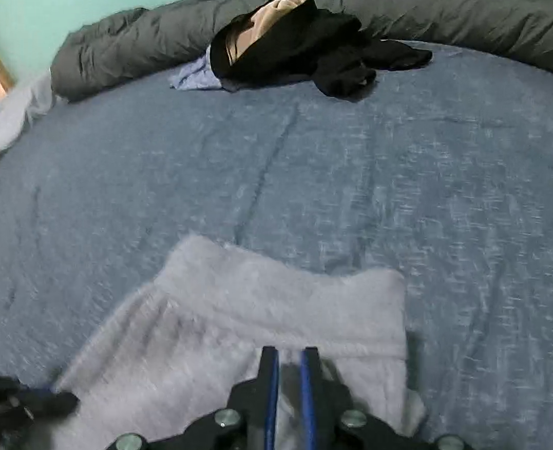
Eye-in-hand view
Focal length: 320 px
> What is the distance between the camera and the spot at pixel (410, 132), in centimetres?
35.9cm.
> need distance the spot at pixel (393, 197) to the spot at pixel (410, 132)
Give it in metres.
0.127m.
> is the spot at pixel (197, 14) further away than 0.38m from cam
Yes.
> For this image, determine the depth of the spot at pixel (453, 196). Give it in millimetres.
273mm.
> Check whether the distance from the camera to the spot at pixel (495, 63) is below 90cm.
Yes.
